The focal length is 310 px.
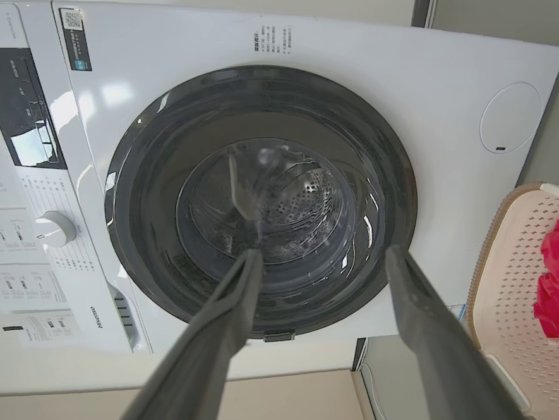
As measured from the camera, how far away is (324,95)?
1.331ft

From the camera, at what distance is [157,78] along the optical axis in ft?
1.383

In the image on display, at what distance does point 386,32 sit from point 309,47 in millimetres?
99

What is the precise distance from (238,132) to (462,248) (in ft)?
1.472

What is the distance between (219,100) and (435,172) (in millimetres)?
338

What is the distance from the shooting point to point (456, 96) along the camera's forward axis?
41.2cm

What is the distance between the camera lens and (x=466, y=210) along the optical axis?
0.505 m

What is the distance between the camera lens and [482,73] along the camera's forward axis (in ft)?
1.299

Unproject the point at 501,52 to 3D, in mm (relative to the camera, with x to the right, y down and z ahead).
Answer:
(299, -214, 381)

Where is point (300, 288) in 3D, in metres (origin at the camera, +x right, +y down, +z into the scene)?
(0.042, 0.152, 0.608)

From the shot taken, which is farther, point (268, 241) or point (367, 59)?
point (268, 241)

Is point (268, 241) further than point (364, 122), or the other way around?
point (268, 241)

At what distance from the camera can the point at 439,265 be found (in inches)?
22.34

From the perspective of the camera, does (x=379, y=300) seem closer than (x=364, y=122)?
No

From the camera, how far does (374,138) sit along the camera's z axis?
17.19 inches

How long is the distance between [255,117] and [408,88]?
21.4 centimetres

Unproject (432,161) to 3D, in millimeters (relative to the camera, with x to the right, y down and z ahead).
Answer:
(238, -75, 460)

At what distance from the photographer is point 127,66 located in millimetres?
418

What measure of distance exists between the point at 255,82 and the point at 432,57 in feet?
0.777

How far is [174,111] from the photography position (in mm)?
423

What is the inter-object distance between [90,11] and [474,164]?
56.5 centimetres
